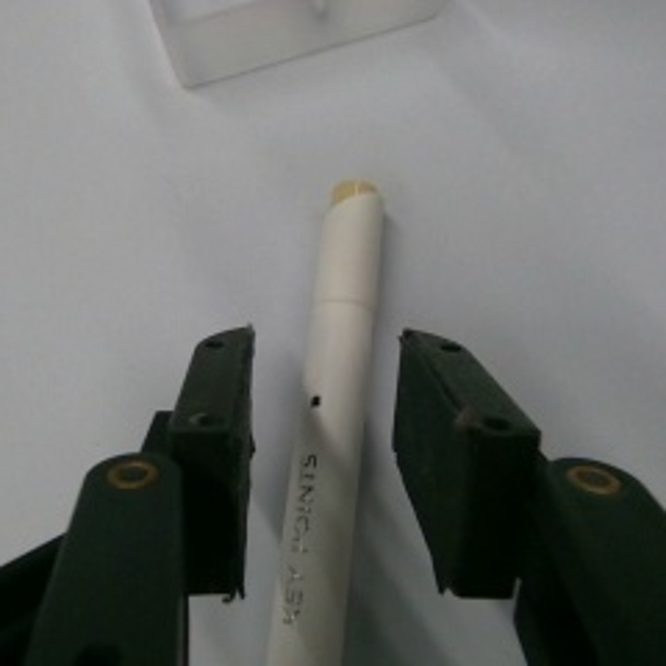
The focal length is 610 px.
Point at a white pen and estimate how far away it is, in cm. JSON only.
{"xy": [342, 403], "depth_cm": 11.6}
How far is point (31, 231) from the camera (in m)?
0.144
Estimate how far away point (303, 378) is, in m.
0.122
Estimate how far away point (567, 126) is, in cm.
14.0
